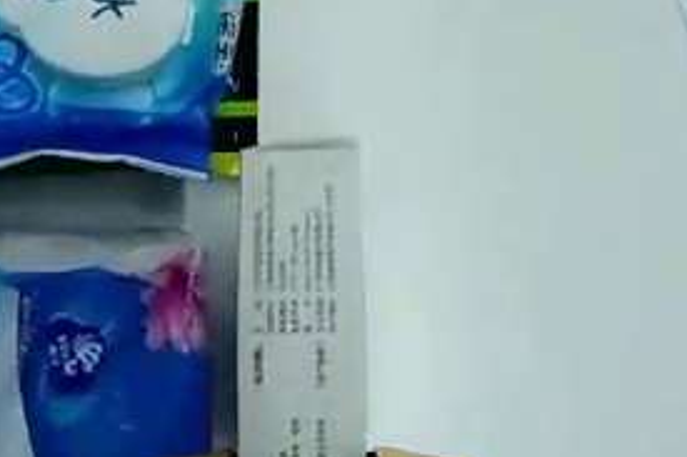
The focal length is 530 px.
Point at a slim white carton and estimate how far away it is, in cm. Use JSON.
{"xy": [303, 358], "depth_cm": 11.1}
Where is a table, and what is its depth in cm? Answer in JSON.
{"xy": [553, 233], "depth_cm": 19.3}
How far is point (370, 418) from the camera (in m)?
0.170
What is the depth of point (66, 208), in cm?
17.5
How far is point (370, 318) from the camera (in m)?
0.178
